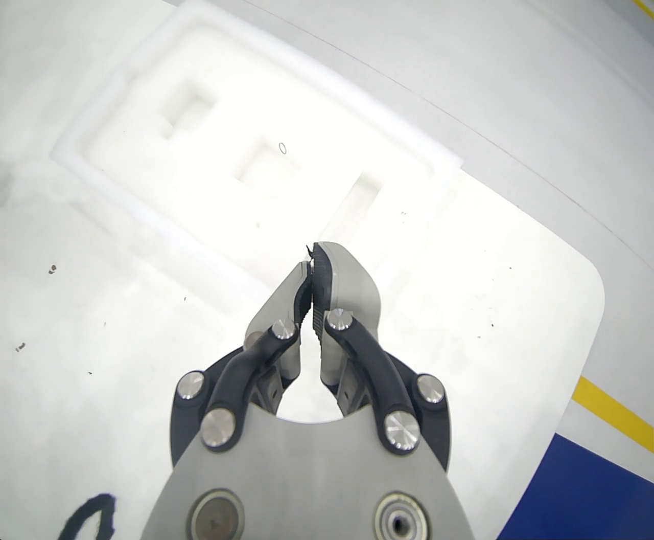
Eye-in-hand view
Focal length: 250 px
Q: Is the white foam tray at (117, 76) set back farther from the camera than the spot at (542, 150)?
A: No
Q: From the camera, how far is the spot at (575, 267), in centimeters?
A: 27.3 centimeters
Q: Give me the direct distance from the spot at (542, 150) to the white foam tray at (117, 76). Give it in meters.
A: 0.974 meters
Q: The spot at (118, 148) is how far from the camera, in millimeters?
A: 204 millimeters
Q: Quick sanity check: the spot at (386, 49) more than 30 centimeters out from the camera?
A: Yes
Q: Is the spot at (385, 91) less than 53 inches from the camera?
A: Yes
